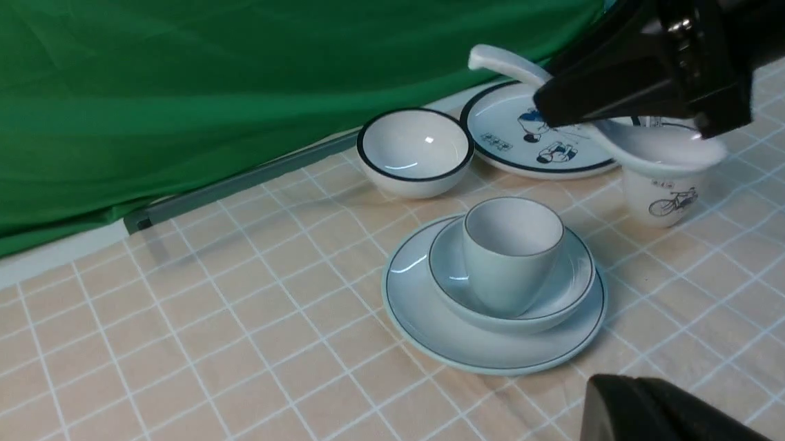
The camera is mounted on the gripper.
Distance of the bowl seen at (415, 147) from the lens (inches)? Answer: 24.8 inches.
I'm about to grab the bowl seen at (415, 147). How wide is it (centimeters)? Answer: 10.8 centimeters.
